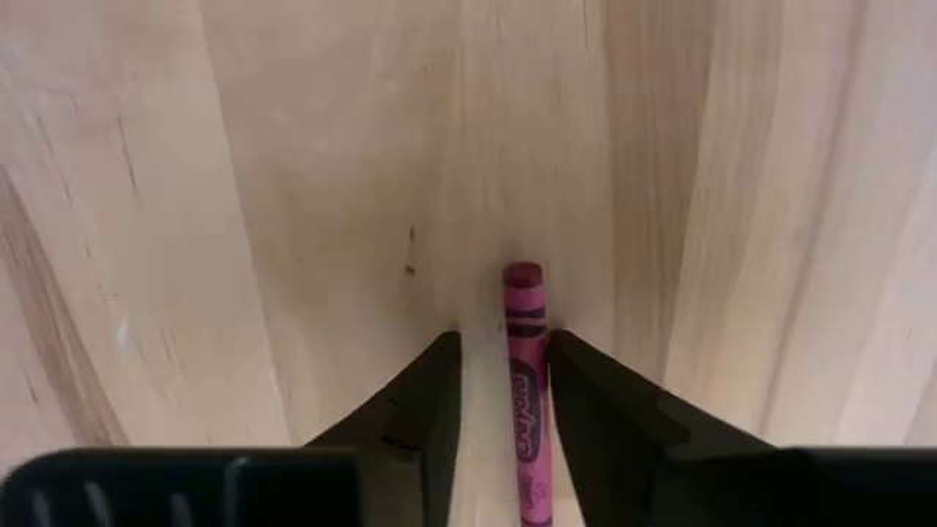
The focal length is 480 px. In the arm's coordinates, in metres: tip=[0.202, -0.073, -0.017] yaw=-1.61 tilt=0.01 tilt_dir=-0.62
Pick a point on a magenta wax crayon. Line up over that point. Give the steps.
Magenta wax crayon: at (524, 299)
Where the gripper would land: (509, 347)
Error right in the picture ~ 0.001 m
Error up in the picture ~ 0.017 m
Picture right, in the arm's axes = (cos(yaw), sin(yaw)) = (cos(-1.61), sin(-1.61)) = (-0.039, -0.999)
Picture up, in the arm's axes = (-sin(yaw), cos(yaw)) = (0.999, -0.039)
Move = error right * picture right + error up * picture up = 0.001 * (-0.039, -0.999) + 0.017 * (0.999, -0.039) = (0.017, -0.002) m
Target = tip + move = (0.202, -0.073) + (0.017, -0.002) = (0.219, -0.075) m
Length of the move = sqrt(0.017**2 + (-0.002)**2) = 0.017 m
Lined up before the move (within 0.02 m)? 0.017 < 0.02, so yes
